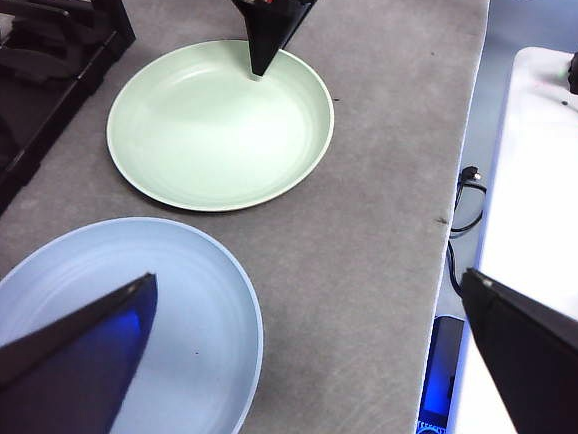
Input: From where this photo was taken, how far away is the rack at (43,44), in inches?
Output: Roughly 18.1 inches from the viewpoint.
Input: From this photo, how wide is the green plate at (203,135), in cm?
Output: roughly 20.0 centimeters
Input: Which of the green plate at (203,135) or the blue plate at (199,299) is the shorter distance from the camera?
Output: Looks like the blue plate.
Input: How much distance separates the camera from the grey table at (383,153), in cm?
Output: Roughly 41.7 centimeters from the viewpoint.
